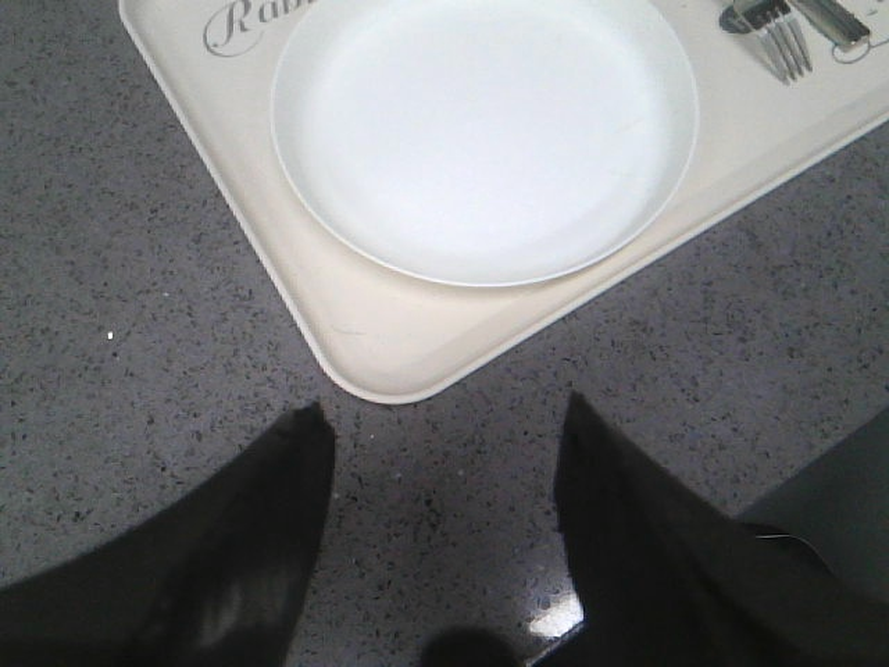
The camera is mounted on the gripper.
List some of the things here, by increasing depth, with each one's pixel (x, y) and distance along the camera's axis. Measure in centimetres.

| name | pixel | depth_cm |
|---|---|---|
| cream tray | [384, 335] | 27.6 |
| white plate | [461, 142] | 31.1 |
| metal fork | [774, 22] | 33.2 |

